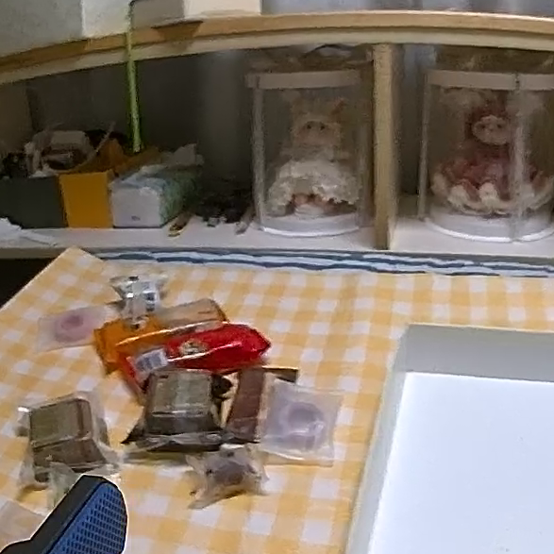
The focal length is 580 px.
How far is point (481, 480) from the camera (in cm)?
39.5
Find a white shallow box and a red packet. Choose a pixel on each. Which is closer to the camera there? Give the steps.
White shallow box: at (506, 439), depth ≈ 42.9 cm
Red packet: at (223, 349), depth ≈ 48.9 cm
Compare the depths: 42.9 < 48.9
Closer to the camera: white shallow box
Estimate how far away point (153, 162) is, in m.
0.86
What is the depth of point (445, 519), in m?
0.37
